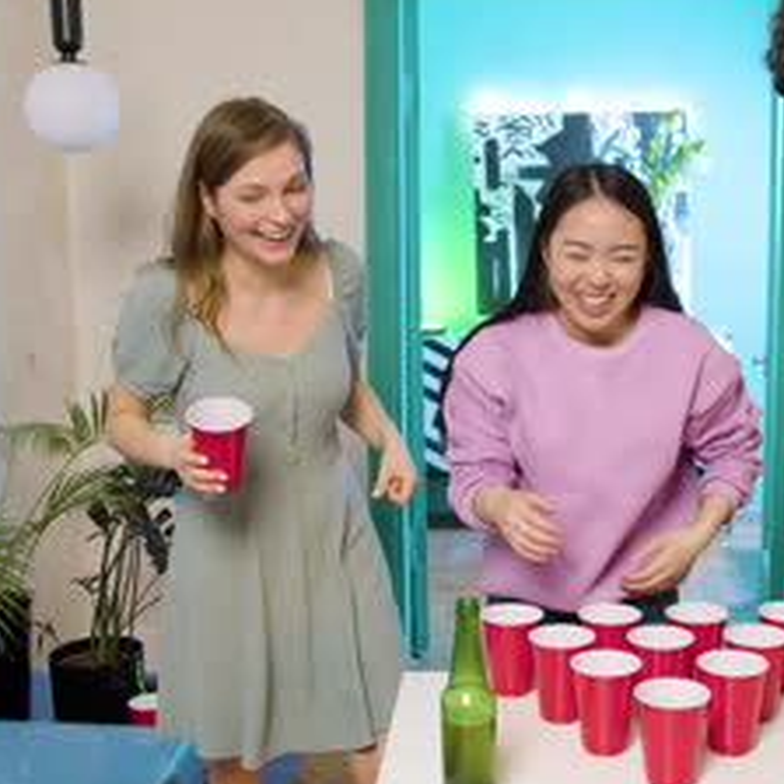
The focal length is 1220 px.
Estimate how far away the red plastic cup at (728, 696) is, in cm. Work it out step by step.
Opposite edges: (732, 648), (732, 757)
True span ~ 11.5 cm
Span in the image = 757 - 648 = 109 px
Distance from the camera = focal length * true span / span in the image = 1220 * 11.5 / 109 = 128.7 cm
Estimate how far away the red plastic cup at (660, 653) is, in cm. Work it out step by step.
Opposite edges: (627, 647), (694, 647)
True span ~ 7.6 cm
Span in the image = 694 - 627 = 67 px
Distance from the camera = focal length * true span / span in the image = 1220 * 7.6 / 67 = 138.4 cm
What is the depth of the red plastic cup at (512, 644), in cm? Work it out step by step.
Opposite edges: (512, 602), (512, 697)
True span ~ 11.4 cm
Span in the image = 697 - 602 = 95 px
Distance from the camera = focal length * true span / span in the image = 1220 * 11.4 / 95 = 146.4 cm
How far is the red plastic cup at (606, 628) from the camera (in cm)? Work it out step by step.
Opposite edges: (577, 618), (643, 618)
True span ~ 7.9 cm
Span in the image = 643 - 577 = 66 px
Distance from the camera = focal length * true span / span in the image = 1220 * 7.9 / 66 = 146.0 cm
